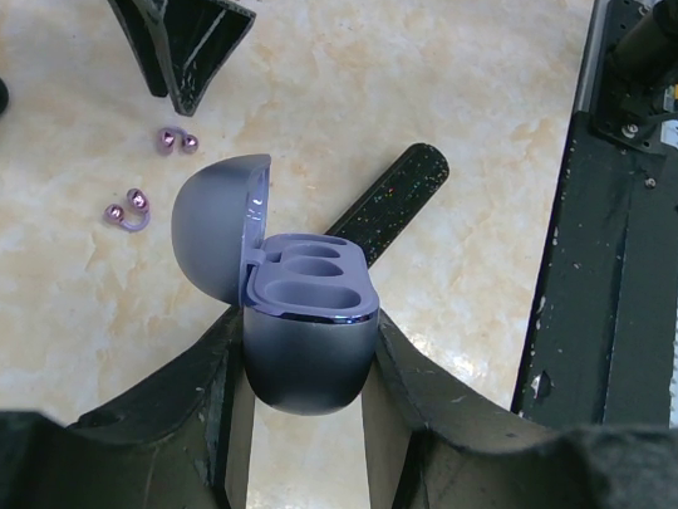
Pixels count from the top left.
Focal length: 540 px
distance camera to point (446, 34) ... 51.6 cm
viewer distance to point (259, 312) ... 10.0 cm
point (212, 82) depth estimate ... 42.5 cm
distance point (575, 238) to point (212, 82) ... 32.4 cm
